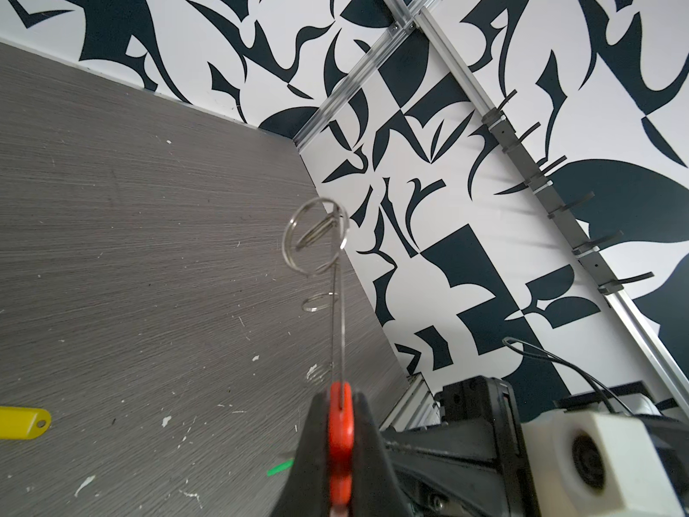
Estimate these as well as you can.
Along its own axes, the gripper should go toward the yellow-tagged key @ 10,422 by 27.3 centimeters left and 14.4 centimeters down.
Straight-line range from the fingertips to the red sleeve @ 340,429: 1.8 centimeters.
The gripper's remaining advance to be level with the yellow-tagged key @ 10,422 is 9.7 centimeters.
